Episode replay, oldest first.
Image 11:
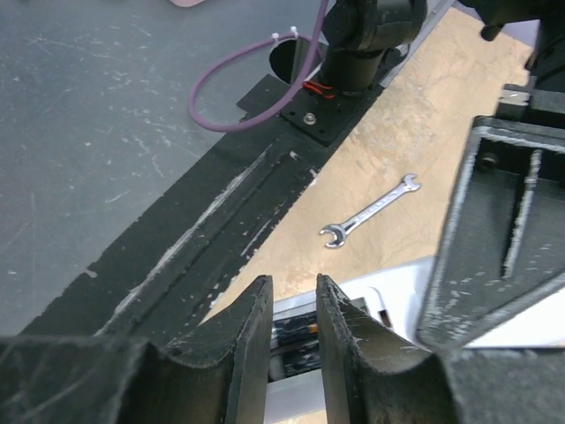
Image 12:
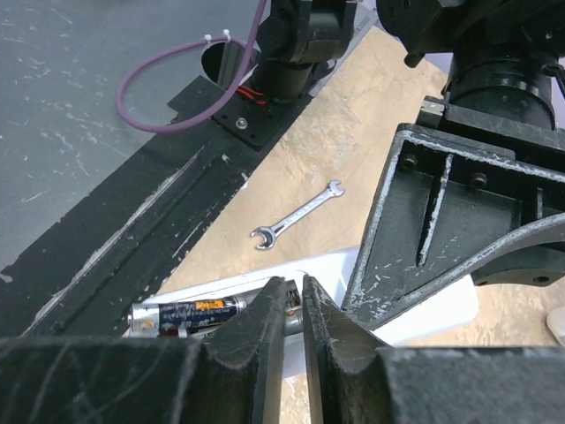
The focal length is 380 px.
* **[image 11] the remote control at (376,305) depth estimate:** 6 inches
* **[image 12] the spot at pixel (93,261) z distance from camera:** 14 inches
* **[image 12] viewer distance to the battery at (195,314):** 6 inches
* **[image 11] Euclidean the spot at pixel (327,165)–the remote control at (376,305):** 11 inches
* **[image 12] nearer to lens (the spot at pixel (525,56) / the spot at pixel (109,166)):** the spot at pixel (525,56)
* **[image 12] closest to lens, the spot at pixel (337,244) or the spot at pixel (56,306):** the spot at pixel (56,306)
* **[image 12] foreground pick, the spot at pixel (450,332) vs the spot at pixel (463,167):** the spot at pixel (463,167)
